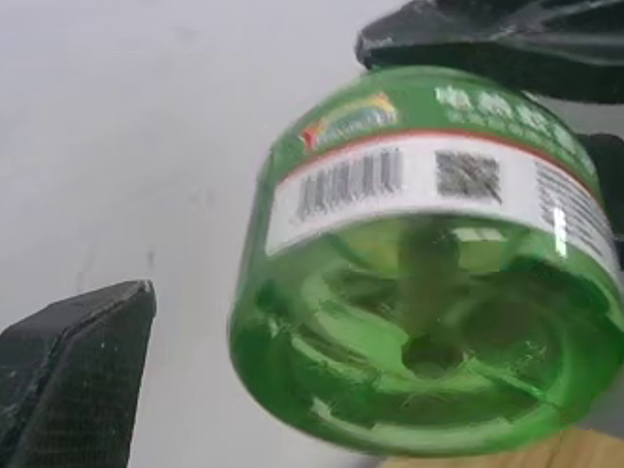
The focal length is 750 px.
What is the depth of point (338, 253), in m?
0.086
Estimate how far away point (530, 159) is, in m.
0.089
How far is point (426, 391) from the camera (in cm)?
10.2
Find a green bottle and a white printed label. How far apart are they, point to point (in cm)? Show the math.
Green bottle: at (430, 308), depth ≈ 9.2 cm
White printed label: at (410, 174), depth ≈ 8.5 cm
Gap across the image ≈ 1.6 cm
Depth gap = 9.2 - 8.5 = 0.7 cm
Total distance = √(gap across the image² + depth gap²) = √(1.6² + 0.7²) = 1.7 cm
